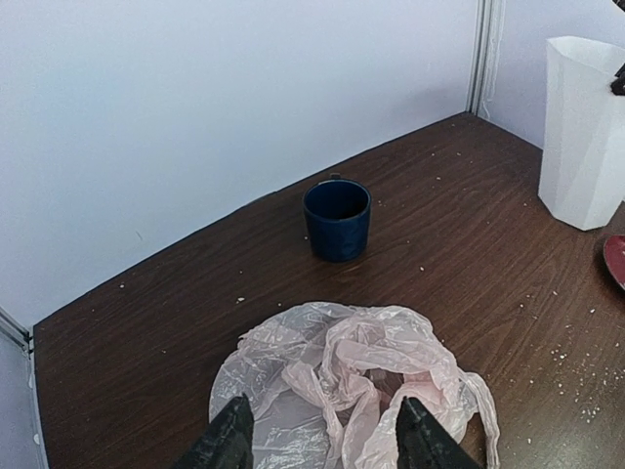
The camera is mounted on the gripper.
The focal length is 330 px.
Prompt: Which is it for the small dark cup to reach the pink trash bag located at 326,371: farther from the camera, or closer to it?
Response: closer

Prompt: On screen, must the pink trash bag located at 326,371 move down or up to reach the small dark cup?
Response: up

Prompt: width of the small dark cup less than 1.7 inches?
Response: no

